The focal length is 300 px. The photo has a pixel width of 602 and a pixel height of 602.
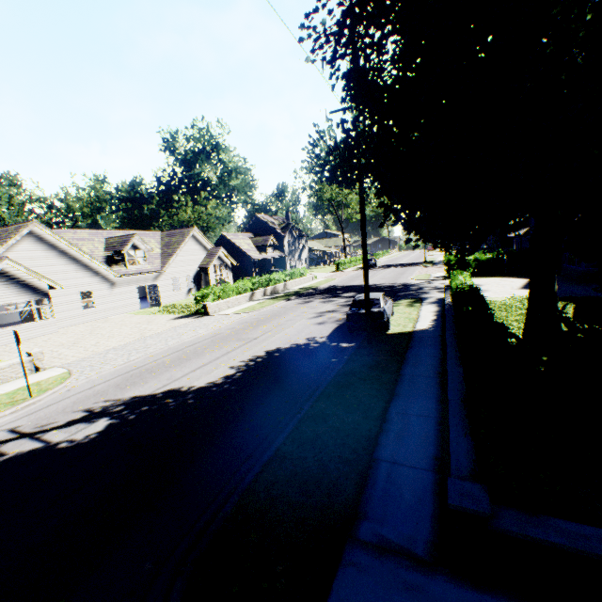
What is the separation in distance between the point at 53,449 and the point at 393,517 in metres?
7.82

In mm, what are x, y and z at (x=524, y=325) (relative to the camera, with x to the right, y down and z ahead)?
(8077, 901, 10883)

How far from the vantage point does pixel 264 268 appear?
167ft

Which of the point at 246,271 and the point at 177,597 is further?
the point at 246,271

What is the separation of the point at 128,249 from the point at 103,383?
788 inches

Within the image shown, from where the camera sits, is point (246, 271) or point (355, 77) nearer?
point (355, 77)

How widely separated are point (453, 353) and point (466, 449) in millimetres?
4407

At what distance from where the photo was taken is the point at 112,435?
760 cm

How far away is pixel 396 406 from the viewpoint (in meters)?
7.54

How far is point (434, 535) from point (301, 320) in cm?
1422

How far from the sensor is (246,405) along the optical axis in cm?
847

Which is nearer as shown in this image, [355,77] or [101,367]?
[355,77]

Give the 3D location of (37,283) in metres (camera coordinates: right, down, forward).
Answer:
(-17.63, -1.16, 20.11)

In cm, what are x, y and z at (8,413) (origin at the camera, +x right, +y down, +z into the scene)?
(-901, 347, 928)

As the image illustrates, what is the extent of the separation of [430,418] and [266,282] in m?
24.5

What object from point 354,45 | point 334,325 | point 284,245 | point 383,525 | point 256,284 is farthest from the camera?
point 284,245

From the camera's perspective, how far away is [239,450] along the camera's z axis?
6.59 metres

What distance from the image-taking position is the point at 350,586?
365cm

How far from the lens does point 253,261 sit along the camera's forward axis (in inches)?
1949

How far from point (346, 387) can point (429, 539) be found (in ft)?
15.6

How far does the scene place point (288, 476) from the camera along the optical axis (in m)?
5.53

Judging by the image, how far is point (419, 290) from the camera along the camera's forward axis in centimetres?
2470

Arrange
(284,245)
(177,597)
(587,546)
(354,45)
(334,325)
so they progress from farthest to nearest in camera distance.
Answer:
1. (284,245)
2. (334,325)
3. (354,45)
4. (177,597)
5. (587,546)
